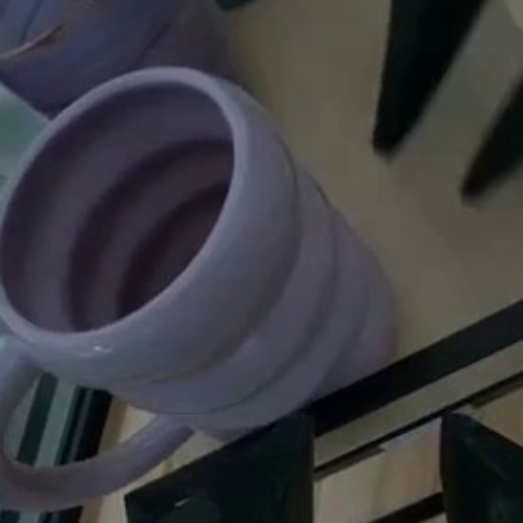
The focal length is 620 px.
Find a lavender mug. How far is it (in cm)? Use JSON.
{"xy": [189, 290], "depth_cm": 13.3}
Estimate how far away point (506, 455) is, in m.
0.087
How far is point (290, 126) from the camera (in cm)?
26.3
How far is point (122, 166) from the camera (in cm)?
17.1
